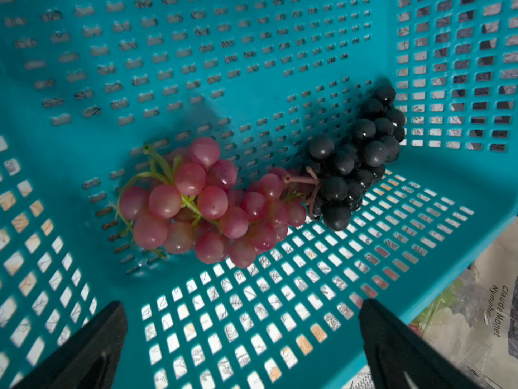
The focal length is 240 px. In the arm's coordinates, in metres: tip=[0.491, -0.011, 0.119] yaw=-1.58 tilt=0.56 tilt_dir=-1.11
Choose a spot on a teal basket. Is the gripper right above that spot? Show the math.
Teal basket: pixel (60, 63)
Going straight down, the gripper lands at: (188, 238)
Gap right in the image ≈ -0.055 m
Gap up in the image ≈ 0.094 m
Image right, in the arm's axes = (cos(yaw), sin(yaw)) = (cos(-1.58), sin(-1.58)) = (-0.009, -1.000)
Image up, in the arm's axes = (-sin(yaw), cos(yaw)) = (1.000, -0.009)
Move = gap right × image right + gap up × image up = -0.055 × (-0.009, -1.000) + 0.094 × (1.000, -0.009) = (0.094, 0.054) m
Goal = tip + move = (0.491, -0.011) + (0.094, 0.054) = (0.585, 0.043) m
Distance to move = √(0.094² + 0.054²) = 0.108 m
Lined up (within 0.02 m)? 0.108 ≥ 0.02, so no
